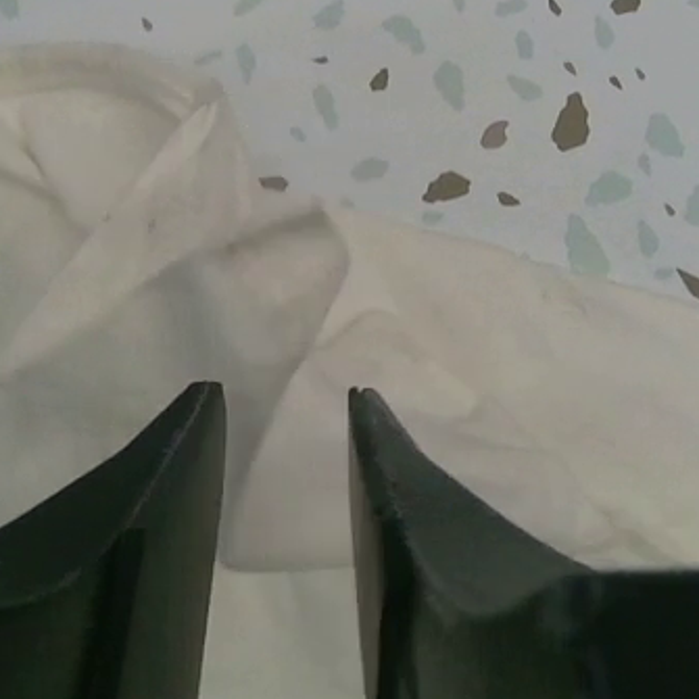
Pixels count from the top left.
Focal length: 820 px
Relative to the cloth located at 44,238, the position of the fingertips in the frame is lower.
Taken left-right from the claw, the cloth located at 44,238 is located 3.4 in to the left.
